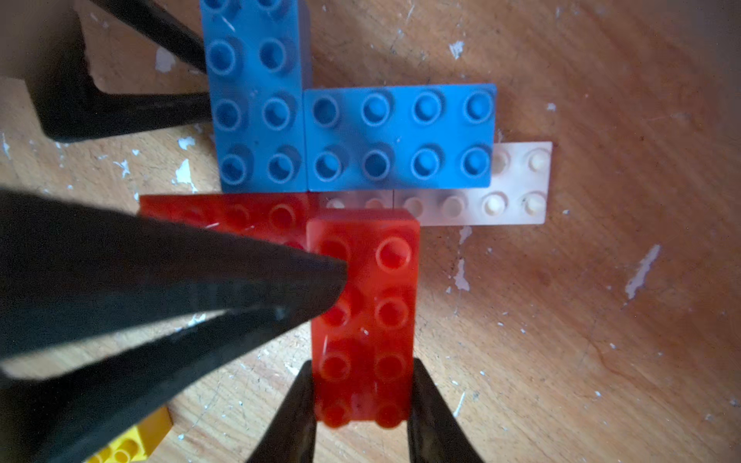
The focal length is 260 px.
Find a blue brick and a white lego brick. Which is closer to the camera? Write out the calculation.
Blue brick: at (389, 137), depth ≈ 8.9 cm
White lego brick: at (510, 203), depth ≈ 12.6 cm
Comparison: 8.9 < 12.6
Closer: blue brick
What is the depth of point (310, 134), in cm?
9.0
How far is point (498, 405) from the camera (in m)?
0.150
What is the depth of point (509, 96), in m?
0.123
